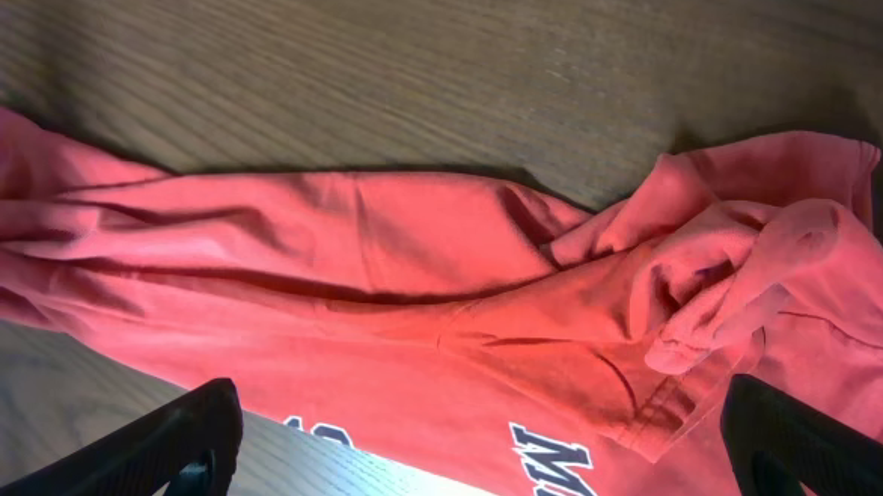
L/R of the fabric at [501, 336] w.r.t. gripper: Right
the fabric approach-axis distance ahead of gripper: 14.0 cm
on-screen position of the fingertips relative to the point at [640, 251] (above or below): Below
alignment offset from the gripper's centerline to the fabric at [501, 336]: 1.1 cm to the right, 8.3 cm down
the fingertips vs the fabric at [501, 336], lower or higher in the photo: Lower
